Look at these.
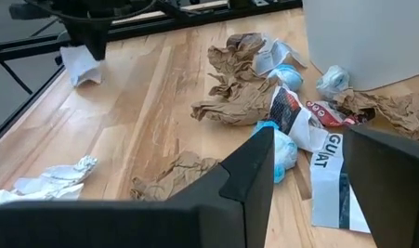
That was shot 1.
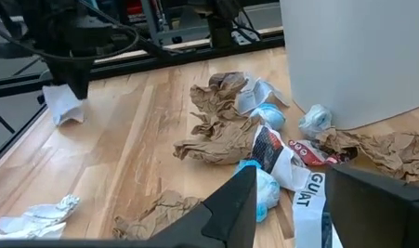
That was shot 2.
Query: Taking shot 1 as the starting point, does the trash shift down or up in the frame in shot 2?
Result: Down.
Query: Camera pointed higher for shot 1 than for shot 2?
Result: No.
